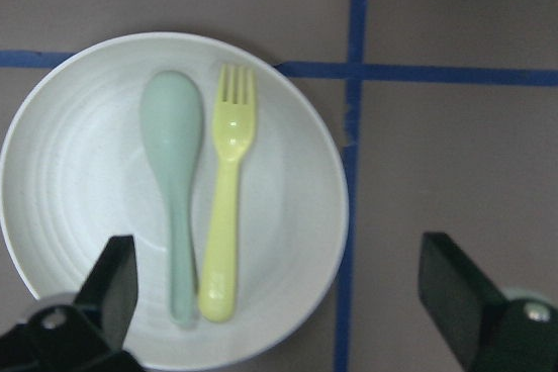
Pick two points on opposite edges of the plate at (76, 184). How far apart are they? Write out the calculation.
Actual span: about 20.1 cm
Edge pixels: (24, 100), (327, 291)
Span in the image = sqrt((327 - 24)^2 + (291 - 100)^2) = 358 px
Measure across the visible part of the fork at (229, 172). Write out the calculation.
Actual span: about 15.6 cm
Edge pixels: (218, 322), (238, 66)
Span in the image = sqrt((238 - 218)^2 + (322 - 66)^2) = 257 px
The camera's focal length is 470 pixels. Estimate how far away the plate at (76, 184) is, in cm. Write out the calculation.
Depth = focal length * actual span / span in the image = 470 * 20.1 / 358 = 26.4 cm
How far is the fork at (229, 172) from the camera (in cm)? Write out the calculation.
Depth = focal length * actual span / span in the image = 470 * 15.6 / 257 = 28.5 cm
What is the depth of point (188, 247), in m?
0.29
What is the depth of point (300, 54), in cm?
28.3
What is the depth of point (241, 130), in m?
0.27
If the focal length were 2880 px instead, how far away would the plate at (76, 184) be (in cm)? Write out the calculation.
Depth = focal length * actual span / span in the image = 2880 * 20.1 / 358 = 161.7 cm
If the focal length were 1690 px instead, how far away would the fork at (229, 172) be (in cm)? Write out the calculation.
Depth = focal length * actual span / span in the image = 1690 * 15.6 / 257 = 102.6 cm
